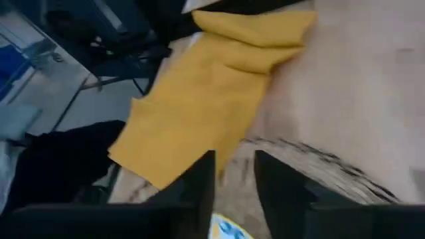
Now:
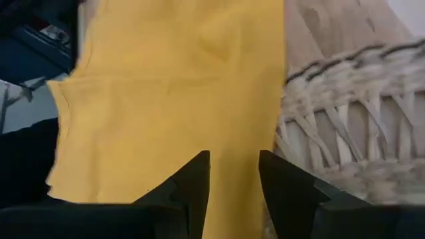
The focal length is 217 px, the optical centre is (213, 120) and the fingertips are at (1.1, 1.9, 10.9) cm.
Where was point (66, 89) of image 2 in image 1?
[140, 106]
